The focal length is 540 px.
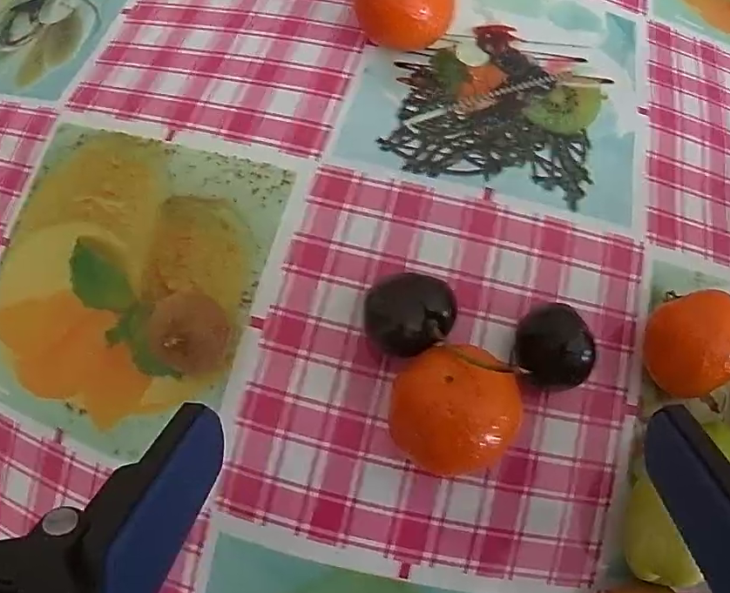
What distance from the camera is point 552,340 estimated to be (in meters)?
0.147

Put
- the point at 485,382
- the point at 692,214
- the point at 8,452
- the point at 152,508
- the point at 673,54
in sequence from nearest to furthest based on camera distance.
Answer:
the point at 152,508 < the point at 485,382 < the point at 8,452 < the point at 692,214 < the point at 673,54

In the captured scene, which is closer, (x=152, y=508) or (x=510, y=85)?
(x=152, y=508)

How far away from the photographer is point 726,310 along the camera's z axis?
13.5cm

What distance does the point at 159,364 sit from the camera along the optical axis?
169 millimetres

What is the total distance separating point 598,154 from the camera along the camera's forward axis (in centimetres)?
18.9

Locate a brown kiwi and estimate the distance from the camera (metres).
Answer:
(187, 331), 0.149 metres

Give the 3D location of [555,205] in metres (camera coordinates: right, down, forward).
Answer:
(0.068, -0.033, 0.182)

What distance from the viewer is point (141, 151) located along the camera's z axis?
192mm

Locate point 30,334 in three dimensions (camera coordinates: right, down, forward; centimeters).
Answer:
(-12.6, 1.6, 17.2)

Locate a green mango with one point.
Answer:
(660,525)

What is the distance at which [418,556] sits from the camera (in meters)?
0.149

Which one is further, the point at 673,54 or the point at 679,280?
the point at 673,54

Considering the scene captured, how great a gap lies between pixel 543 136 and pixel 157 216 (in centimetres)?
14.8

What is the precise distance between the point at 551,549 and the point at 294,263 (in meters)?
0.125

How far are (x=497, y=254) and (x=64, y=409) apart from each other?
0.529 ft

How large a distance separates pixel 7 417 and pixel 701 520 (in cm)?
21.1

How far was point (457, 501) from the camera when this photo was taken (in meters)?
0.154

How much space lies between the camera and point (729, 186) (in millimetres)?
184
